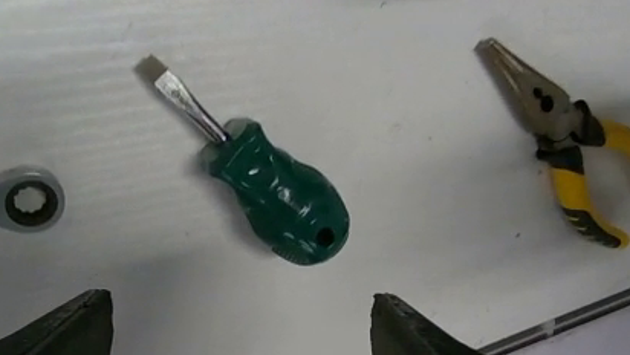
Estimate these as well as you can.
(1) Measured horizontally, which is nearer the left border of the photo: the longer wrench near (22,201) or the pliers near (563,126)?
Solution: the longer wrench
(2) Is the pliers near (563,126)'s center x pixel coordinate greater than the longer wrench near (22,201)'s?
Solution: yes
